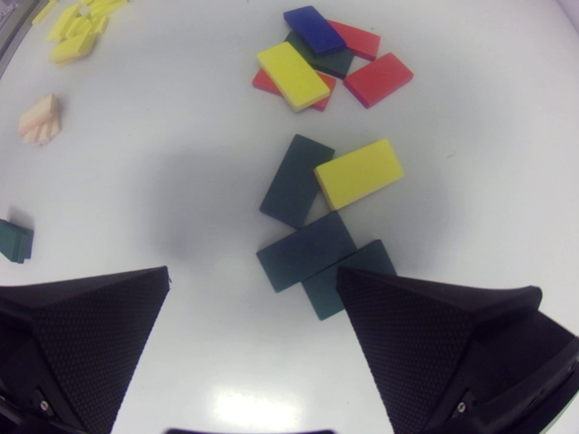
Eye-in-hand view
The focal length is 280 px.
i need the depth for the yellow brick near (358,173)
roughly 12.6 centimeters
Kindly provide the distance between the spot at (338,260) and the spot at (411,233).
roughly 4.2 centimeters
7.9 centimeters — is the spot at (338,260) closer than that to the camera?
no
